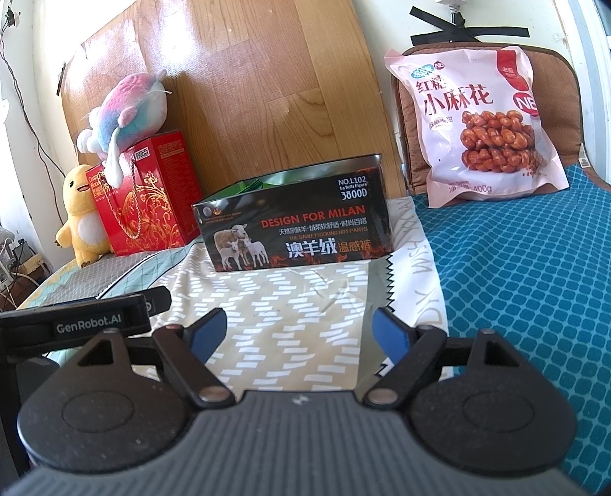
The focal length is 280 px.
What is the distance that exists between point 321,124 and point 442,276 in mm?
323

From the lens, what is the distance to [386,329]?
107mm

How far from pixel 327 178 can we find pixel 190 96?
37.2cm

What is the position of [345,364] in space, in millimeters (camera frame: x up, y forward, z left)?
(-69, 153, -27)

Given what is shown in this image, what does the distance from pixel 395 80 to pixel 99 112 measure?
1.583ft

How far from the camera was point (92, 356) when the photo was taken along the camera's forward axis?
0.211 feet

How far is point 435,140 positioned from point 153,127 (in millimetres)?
436

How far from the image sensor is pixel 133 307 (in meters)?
0.12

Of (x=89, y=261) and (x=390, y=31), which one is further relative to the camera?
(x=89, y=261)

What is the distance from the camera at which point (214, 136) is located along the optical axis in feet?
1.54

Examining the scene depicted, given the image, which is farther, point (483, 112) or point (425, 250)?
point (483, 112)

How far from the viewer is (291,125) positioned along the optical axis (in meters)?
0.43

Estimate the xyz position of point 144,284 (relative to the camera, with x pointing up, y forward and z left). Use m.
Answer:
(-0.051, 0.337, 0.206)

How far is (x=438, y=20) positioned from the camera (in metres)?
0.29

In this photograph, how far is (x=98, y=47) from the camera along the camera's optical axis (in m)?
0.41

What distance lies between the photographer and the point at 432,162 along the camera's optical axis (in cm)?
32.2

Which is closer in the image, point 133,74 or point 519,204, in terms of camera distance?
point 519,204

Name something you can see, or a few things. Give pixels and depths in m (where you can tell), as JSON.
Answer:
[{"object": "brown cushion", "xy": [565, 88]}, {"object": "pink snack bag", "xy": [481, 126], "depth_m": 0.265}]
